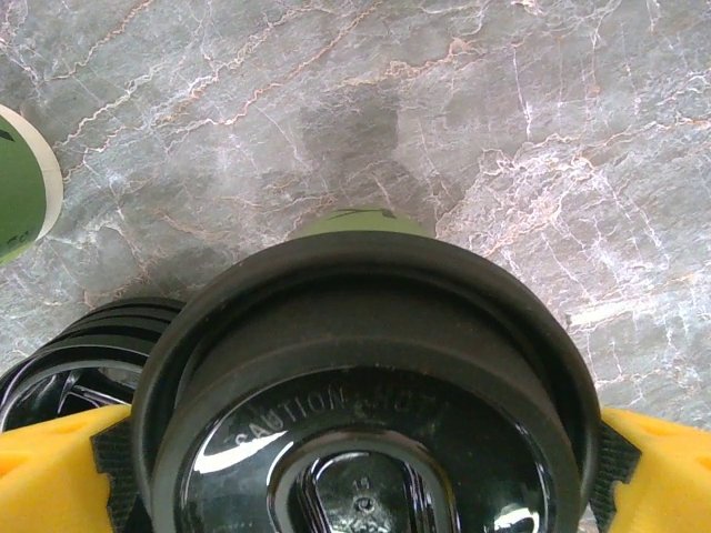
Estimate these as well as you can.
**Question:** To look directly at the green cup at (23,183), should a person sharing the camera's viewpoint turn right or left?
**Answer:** left

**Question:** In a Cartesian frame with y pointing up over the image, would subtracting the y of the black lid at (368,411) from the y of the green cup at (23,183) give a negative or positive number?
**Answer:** positive

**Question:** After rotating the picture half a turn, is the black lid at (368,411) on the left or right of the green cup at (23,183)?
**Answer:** left

